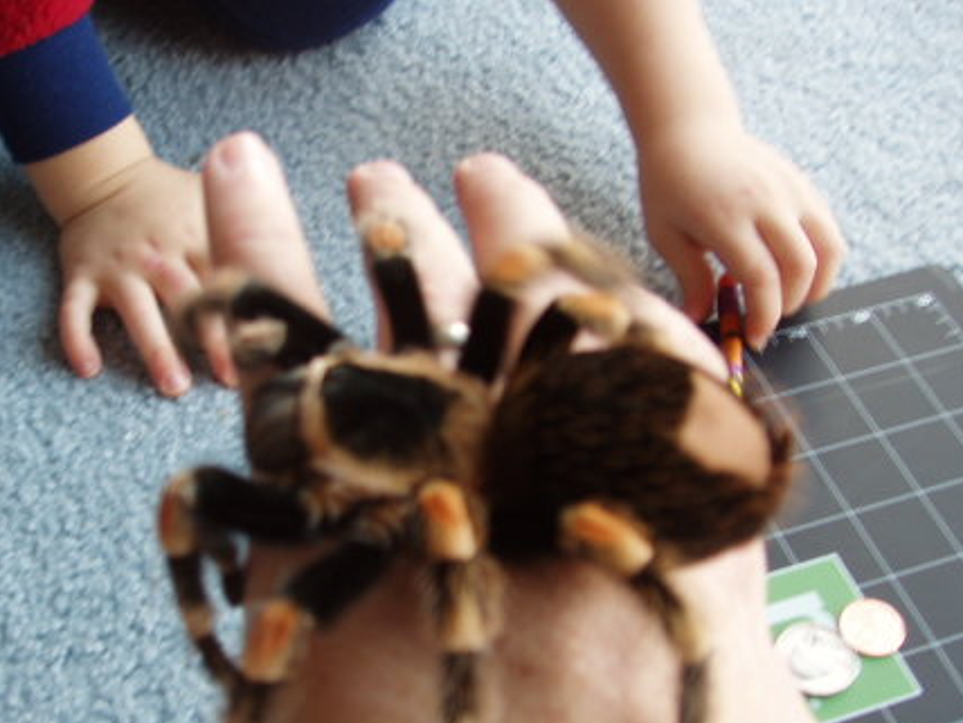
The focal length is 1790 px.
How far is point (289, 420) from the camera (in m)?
0.33
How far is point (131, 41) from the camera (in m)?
0.56
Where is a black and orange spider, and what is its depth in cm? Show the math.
Pixel: (462, 483)
Opposite edges: (169, 555), (754, 411)
Span in pixels = sqrt((754 - 169)^2 + (555 - 411)^2) = 602 px
Actual span: about 10.8 cm
Distance = focal length * actual span / span in pixels = 1790 * 10.8 / 602 = 32.1 cm
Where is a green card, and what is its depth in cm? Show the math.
Pixel: (826, 607)
Opposite edges: (790, 566), (883, 706)
Span in pixels = sqrt((883 - 790)^2 + (706 - 566)^2) = 168 px
Actual span: about 3.9 cm
Distance = focal length * actual span / span in pixels = 1790 * 3.9 / 168 = 41.6 cm
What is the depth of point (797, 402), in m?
0.45
